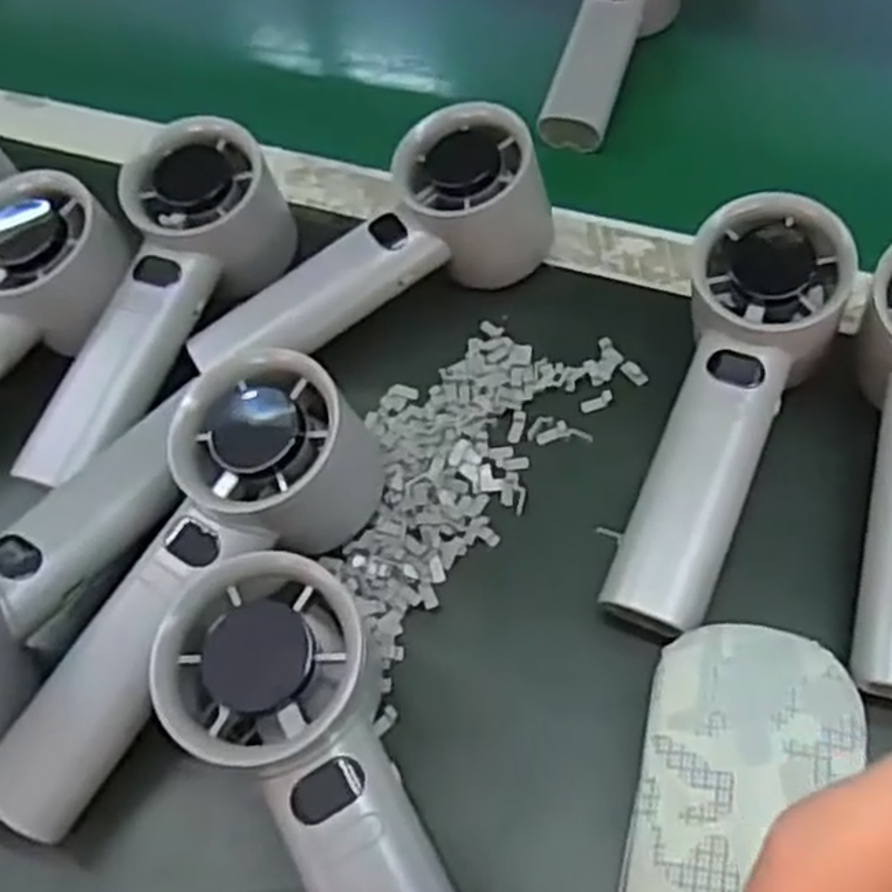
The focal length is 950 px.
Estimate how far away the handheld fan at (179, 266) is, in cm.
38.3
